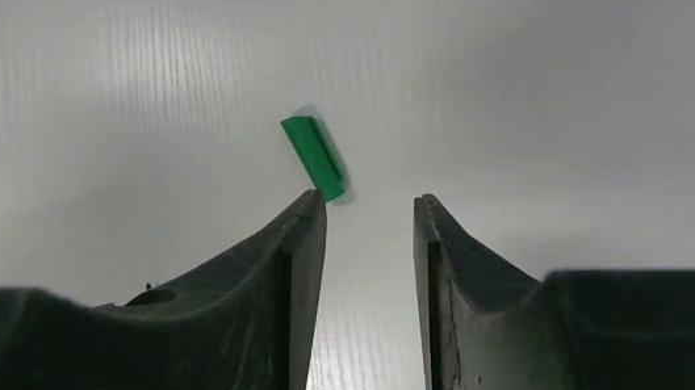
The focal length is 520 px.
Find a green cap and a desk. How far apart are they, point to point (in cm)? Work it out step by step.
Green cap: at (315, 158), depth ≈ 22.8 cm
Desk: at (577, 12), depth ≈ 22.0 cm
Offset across the image ≈ 12.9 cm
Depth offset = 22.8 - 22.0 = 0.8 cm
Straight-line distance = √(offset across the image² + depth offset²) = √(12.9² + 0.8²) = 12.9 cm
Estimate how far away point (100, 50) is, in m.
0.257
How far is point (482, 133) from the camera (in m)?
0.225
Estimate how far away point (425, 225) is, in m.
0.127
